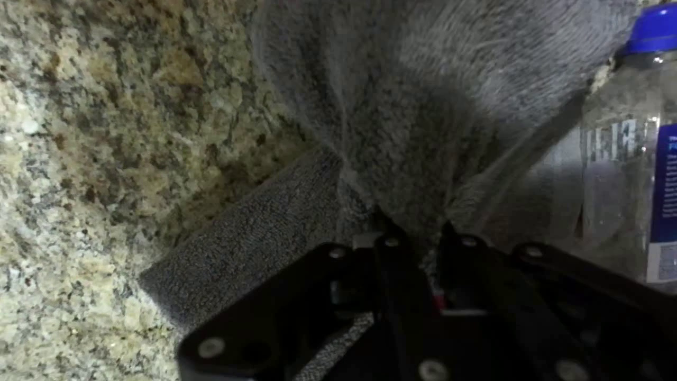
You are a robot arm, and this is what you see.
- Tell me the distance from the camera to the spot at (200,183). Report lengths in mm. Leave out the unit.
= 265
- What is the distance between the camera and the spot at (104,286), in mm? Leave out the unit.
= 287
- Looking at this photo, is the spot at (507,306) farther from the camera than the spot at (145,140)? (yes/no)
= no
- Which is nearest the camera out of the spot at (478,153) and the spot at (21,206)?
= spot at (478,153)
